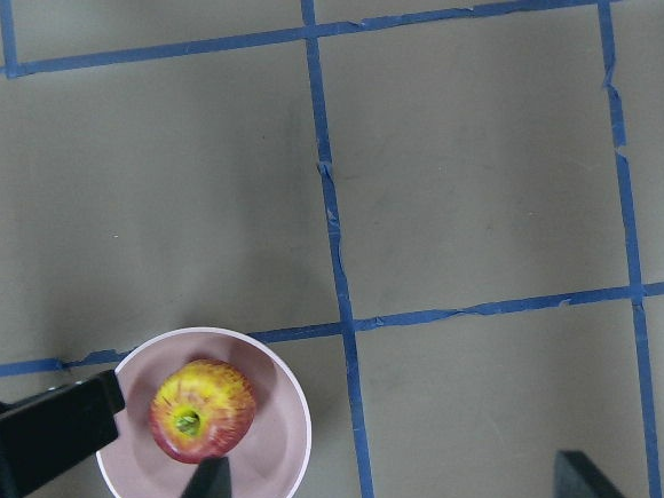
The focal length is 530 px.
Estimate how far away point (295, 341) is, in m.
0.432
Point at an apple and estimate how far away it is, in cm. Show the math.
Position in the image: (203, 405)
Opposite edges: (163, 450), (240, 372)
Size in the image = √((240 - 163)² + (450 - 372)²) = 110 px
Real size ≈ 7.3 cm
Distance from the camera = focal length · real size / size in the image = 530 · 7.3 / 110 = 35.2 cm
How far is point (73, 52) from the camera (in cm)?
42.2
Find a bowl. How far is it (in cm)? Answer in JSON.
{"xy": [269, 460], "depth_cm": 43.0}
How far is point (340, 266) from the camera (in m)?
0.429
